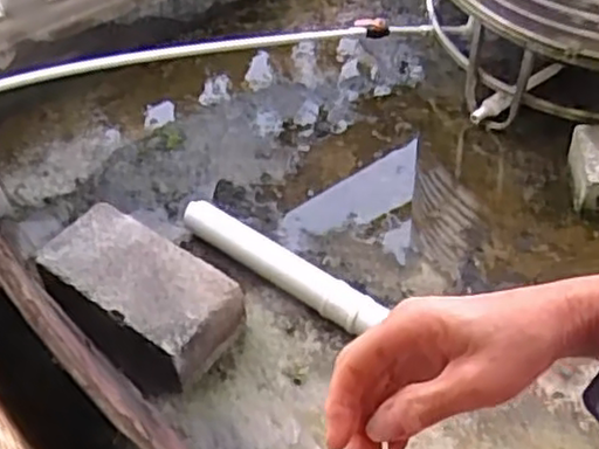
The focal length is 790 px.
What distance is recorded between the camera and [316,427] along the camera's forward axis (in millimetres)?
1518

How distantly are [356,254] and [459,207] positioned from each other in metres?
0.384

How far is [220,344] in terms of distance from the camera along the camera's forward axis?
1597 millimetres

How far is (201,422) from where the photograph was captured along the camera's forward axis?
1.519m

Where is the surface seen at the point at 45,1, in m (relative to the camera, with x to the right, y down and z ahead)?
(-0.641, -0.563, 2.042)

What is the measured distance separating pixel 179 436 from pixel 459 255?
0.729m

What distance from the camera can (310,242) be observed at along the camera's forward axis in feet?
5.839

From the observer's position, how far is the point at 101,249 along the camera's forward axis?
63.51 inches

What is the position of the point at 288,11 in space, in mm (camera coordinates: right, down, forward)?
(-32, -634, 2356)

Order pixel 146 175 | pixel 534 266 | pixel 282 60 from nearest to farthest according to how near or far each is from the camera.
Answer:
pixel 534 266 < pixel 146 175 < pixel 282 60

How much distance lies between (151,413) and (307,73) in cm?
109.7

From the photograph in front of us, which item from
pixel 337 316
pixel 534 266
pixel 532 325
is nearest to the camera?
pixel 532 325

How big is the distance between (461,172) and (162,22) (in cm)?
94.6

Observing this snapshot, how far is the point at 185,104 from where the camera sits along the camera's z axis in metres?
2.127

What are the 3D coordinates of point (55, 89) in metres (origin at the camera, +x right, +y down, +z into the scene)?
(-0.635, -0.353, 2.107)

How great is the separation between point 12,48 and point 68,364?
1.527 m

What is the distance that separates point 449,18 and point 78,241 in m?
1.246

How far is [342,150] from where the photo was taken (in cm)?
197.9

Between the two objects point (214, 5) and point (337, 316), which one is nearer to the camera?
point (337, 316)

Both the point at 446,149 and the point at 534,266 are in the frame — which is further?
the point at 446,149

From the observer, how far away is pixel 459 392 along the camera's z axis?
379 millimetres

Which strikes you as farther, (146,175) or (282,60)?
(282,60)

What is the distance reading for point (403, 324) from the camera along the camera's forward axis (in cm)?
39.4
